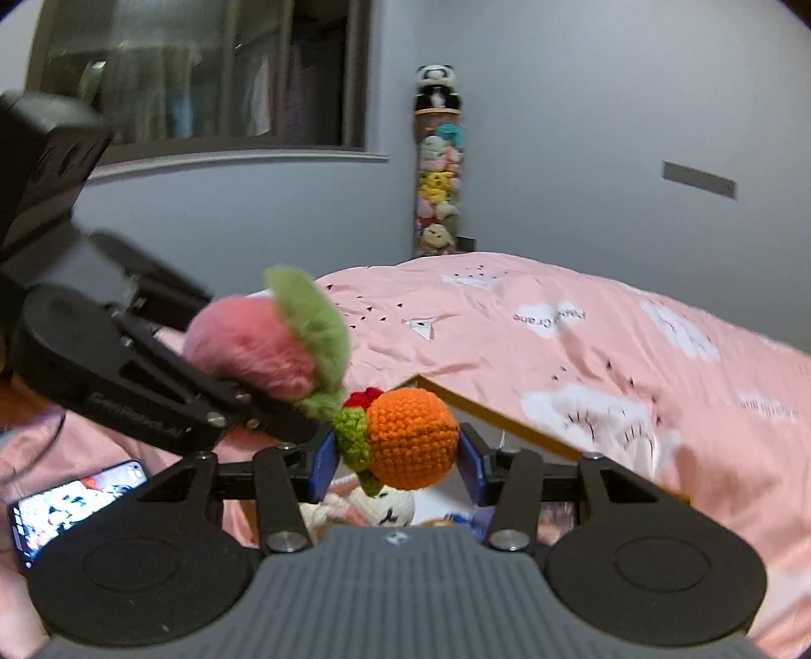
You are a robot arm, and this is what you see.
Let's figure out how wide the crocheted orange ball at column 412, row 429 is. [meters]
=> approximately 0.031 m
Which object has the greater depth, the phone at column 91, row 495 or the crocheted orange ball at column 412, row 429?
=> the phone
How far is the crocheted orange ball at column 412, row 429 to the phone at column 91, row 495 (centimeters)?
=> approximately 28.9 cm
